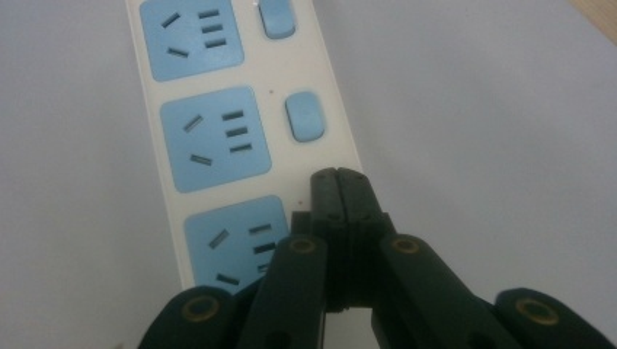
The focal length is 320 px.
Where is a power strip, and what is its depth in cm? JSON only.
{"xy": [248, 118], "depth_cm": 11.5}
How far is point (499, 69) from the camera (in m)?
0.159
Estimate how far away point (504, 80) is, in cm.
15.8
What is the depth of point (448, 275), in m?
0.062
